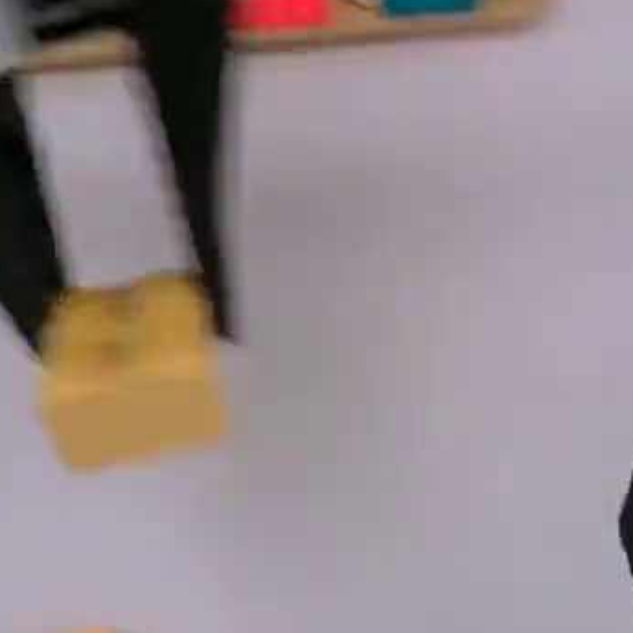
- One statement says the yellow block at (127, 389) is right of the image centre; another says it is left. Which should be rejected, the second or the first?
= the first
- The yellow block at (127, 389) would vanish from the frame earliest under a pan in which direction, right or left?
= right
